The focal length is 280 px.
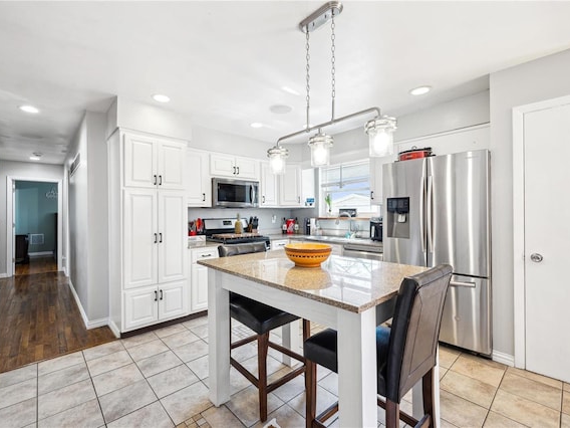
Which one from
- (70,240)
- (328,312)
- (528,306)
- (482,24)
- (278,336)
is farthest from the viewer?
(70,240)

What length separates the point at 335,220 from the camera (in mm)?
4688

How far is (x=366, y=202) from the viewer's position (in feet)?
14.2

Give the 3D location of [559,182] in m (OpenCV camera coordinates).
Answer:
(2.09, -0.24, 2.20)

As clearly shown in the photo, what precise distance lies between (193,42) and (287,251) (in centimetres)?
161

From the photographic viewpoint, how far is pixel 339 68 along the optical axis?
7.76 ft

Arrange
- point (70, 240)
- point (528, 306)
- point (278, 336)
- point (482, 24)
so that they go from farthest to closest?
point (70, 240) > point (278, 336) > point (528, 306) > point (482, 24)

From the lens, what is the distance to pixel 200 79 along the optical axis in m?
2.53

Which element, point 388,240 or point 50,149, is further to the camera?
point 50,149

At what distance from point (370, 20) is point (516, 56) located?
1.36 meters

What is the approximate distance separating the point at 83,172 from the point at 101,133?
556 millimetres

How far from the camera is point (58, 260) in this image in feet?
21.3

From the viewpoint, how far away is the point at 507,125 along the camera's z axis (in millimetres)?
2435

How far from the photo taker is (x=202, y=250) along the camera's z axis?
359 cm

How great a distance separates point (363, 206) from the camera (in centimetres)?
436

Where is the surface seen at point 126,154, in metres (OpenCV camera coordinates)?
(-1.67, -0.63, 2.93)

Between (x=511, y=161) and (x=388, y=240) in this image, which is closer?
(x=511, y=161)

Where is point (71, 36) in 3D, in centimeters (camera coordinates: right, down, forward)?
(-144, -119, 186)

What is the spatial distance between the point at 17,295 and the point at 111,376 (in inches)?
142

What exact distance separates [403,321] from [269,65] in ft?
6.89

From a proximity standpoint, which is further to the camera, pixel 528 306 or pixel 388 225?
pixel 388 225

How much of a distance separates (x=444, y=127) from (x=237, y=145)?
2769mm

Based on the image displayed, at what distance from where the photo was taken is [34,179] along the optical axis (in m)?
6.14
